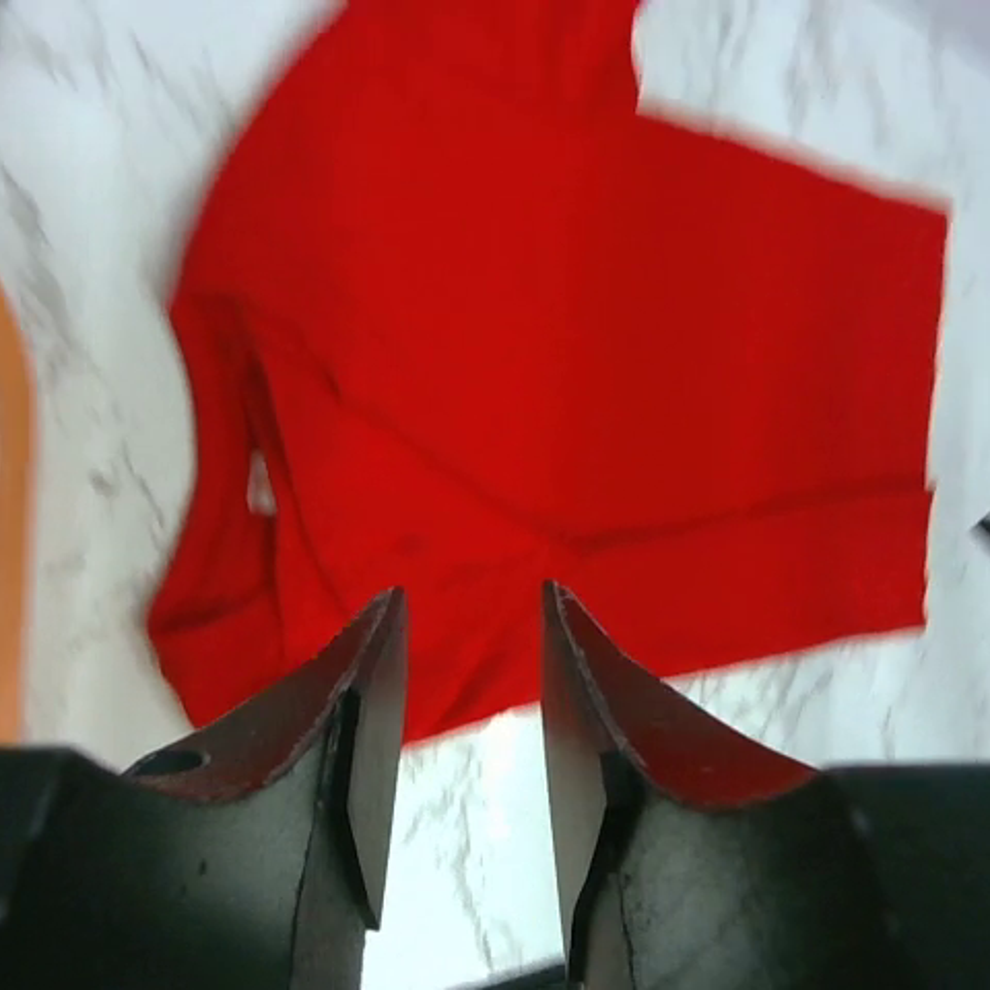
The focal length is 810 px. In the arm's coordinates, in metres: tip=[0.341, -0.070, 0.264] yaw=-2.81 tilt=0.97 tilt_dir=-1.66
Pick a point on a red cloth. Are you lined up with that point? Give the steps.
Red cloth: pixel (529, 331)
Where the gripper would land if lowered vertically: (185, 528)
Gap right in the image ≈ 0.190 m
Gap up in the image ≈ 0.108 m
Image right, in the arm's axes = (cos(yaw), sin(yaw)) = (cos(-2.81), sin(-2.81)) = (-0.946, -0.326)
Image up, in the arm's axes = (-sin(yaw), cos(yaw)) = (0.326, -0.946)
Move = gap right × image right + gap up × image up = 0.190 × (-0.946, -0.326) + 0.108 × (0.326, -0.946) = (-0.145, -0.164) m
Goal = tip + move = (0.341, -0.070) + (-0.145, -0.164) = (0.196, -0.234) m
Distance to move = √((-0.145)² + (-0.164)²) = 0.219 m
Lined up (within 0.02 m)? 0.219 ≥ 0.02, so no
